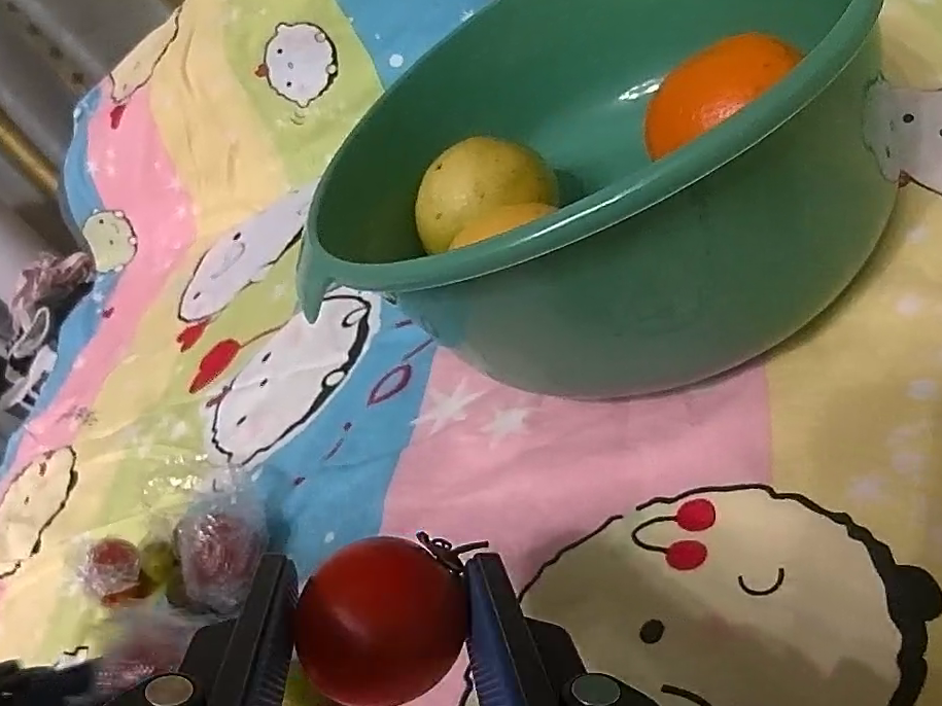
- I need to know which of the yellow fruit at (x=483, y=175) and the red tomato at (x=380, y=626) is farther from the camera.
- The yellow fruit
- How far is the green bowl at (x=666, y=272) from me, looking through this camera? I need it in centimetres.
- 11.7 centimetres
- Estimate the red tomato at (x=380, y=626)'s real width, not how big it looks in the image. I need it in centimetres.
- 3.1 centimetres
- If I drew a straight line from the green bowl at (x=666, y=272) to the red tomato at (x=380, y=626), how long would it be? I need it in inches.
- 3.5 inches
